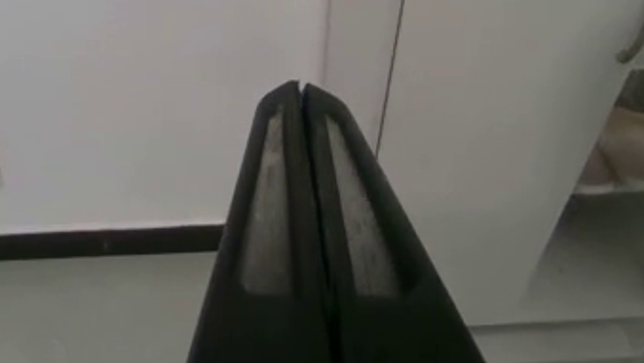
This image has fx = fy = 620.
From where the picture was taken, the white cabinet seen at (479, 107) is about 21.4 inches away.
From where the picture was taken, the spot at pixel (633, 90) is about 34.9 inches away.
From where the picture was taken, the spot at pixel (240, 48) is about 29.5 inches away.
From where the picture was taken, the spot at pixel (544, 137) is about 23.2 inches away.
